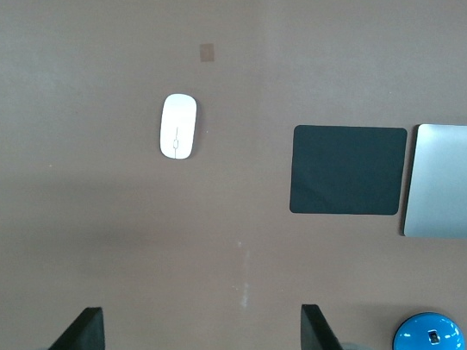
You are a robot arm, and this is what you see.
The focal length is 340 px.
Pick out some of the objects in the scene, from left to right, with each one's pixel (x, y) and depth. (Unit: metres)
- white computer mouse: [178, 118], 0.577 m
- black mouse pad: [335, 170], 0.610 m

